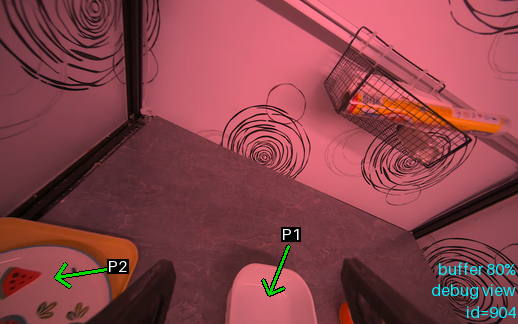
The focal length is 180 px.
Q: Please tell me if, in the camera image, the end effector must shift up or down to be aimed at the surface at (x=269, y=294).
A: down
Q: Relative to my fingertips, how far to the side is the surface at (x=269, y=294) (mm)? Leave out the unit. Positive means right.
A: +25
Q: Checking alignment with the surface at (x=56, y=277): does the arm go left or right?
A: left
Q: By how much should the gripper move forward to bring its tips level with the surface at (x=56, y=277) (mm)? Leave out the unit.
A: 102
